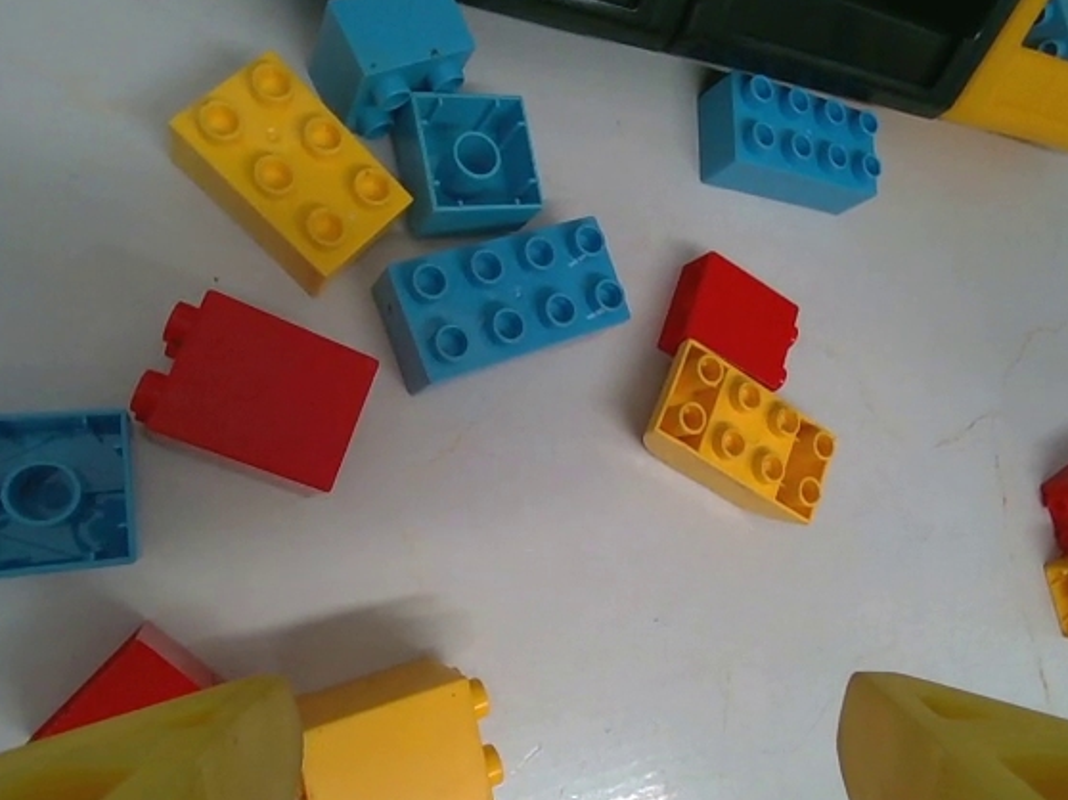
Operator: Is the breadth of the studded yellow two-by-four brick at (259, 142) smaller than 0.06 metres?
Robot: yes
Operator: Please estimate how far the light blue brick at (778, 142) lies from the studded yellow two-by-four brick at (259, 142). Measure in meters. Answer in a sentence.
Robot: In the real scene, the light blue brick at (778, 142) and the studded yellow two-by-four brick at (259, 142) are separated by 0.16 metres, point to point.
